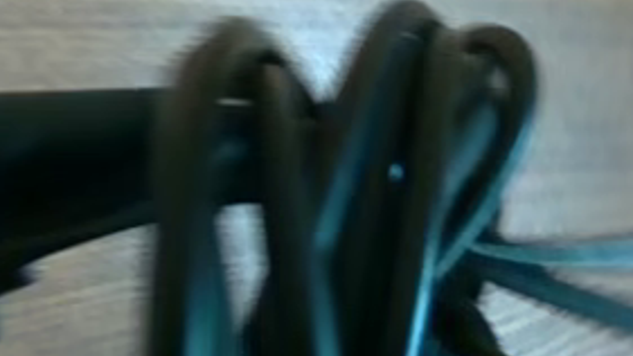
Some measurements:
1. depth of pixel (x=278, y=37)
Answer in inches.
around 10.0 inches
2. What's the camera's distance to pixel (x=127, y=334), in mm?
around 226 millimeters
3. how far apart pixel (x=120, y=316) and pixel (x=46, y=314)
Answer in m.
around 0.023 meters
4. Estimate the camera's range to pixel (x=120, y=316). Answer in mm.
around 224 millimeters
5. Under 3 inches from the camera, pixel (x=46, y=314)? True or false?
false
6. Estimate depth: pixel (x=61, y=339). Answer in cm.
around 21.3 centimeters
